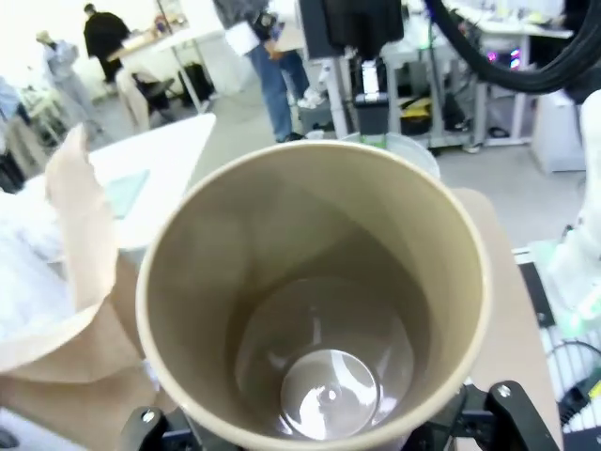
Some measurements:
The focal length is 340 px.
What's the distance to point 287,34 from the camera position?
Around 1658 millimeters
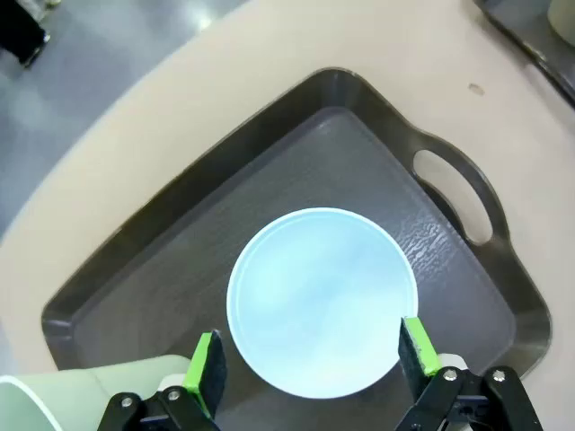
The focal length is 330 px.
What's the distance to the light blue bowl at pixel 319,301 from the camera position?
Around 185 millimeters
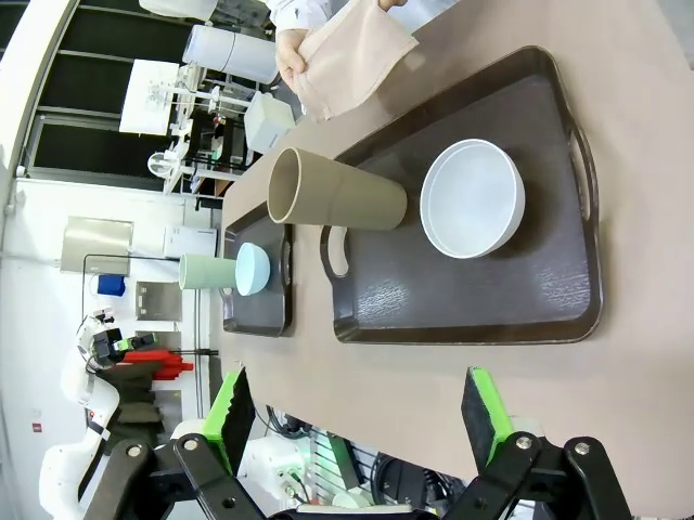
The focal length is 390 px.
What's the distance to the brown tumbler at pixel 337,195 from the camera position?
Around 430 millimeters
